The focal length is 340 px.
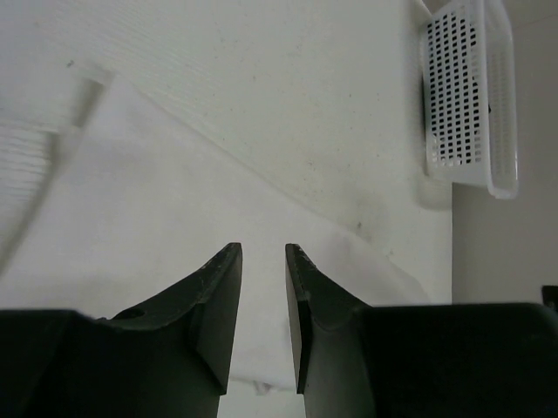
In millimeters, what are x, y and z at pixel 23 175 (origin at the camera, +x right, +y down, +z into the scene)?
(-130, -20, 176)

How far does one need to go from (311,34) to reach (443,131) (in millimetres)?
312

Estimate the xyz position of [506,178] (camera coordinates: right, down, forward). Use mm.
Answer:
(470, -70, 676)

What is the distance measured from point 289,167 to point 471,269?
57.8 centimetres

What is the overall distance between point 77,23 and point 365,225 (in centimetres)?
35.6

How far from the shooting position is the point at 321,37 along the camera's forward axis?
374 mm

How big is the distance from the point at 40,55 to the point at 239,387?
267 millimetres

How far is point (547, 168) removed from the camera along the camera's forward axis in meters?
0.640

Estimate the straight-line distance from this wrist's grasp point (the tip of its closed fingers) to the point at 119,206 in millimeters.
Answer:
112

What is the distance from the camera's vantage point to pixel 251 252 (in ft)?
0.953

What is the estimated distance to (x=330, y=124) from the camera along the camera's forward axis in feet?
1.249

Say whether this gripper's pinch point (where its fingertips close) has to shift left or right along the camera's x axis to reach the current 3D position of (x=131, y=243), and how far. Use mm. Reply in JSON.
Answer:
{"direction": "left", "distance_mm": 86}

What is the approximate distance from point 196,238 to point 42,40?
0.149 m

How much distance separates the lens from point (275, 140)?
31.6 cm

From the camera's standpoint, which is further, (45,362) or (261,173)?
(261,173)

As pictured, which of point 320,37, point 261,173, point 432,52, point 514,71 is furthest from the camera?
point 514,71

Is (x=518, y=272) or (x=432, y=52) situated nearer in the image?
(x=432, y=52)

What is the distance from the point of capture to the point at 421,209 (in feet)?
1.887

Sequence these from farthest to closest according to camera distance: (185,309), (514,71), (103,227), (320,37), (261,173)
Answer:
(514,71) → (320,37) → (261,173) → (103,227) → (185,309)

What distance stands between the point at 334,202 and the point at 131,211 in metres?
0.231

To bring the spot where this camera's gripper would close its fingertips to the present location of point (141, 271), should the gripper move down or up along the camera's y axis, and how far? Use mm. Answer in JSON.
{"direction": "down", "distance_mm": 21}

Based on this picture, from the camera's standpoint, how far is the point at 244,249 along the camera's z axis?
28.5cm

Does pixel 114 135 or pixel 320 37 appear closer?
pixel 114 135

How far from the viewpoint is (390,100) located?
496mm

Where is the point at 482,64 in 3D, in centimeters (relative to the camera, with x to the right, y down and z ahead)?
(31.0, -22.2, 49.7)

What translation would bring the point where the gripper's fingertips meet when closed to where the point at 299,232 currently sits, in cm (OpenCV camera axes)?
(3.2, 0.2, 18.9)

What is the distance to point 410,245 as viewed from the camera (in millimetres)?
537
